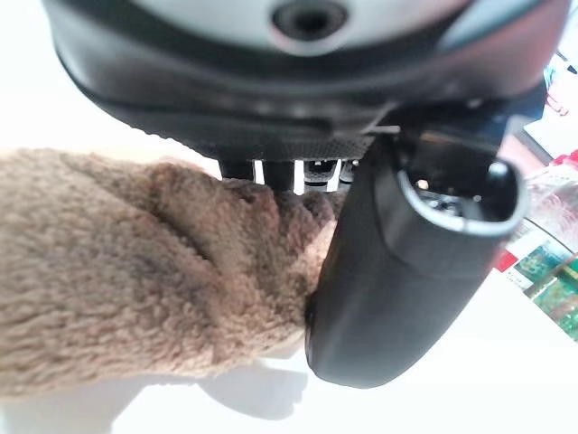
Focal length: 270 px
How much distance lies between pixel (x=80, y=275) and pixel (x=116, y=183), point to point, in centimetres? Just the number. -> 2.6
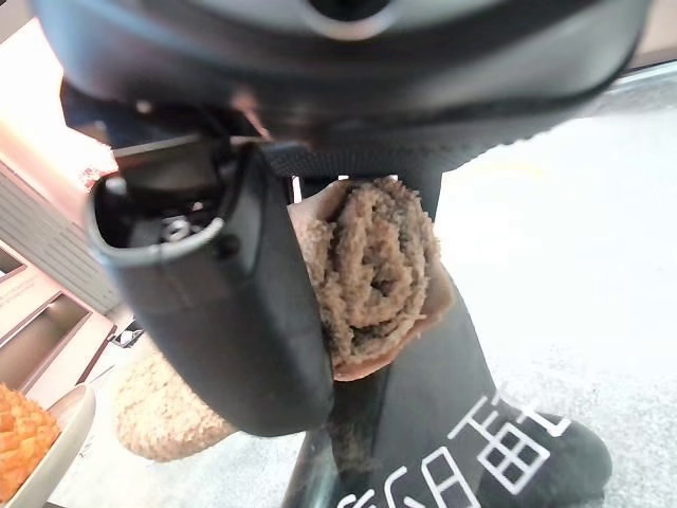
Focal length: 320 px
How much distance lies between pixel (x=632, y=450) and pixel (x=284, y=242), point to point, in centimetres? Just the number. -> 45.3
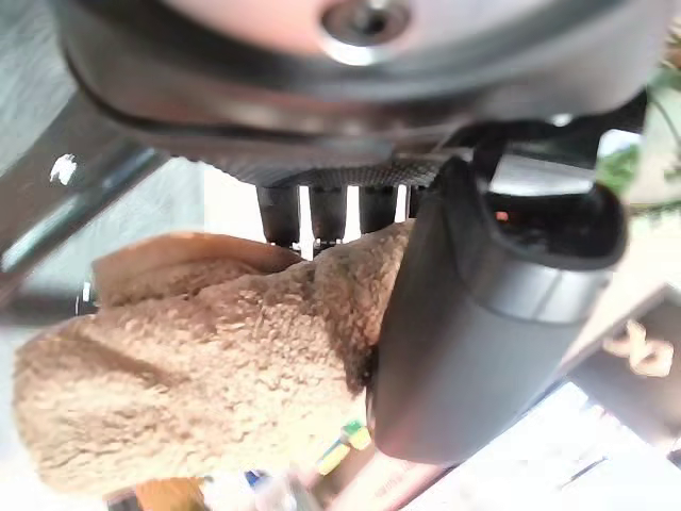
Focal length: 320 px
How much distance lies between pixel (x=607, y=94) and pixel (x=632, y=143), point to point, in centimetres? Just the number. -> 1.0
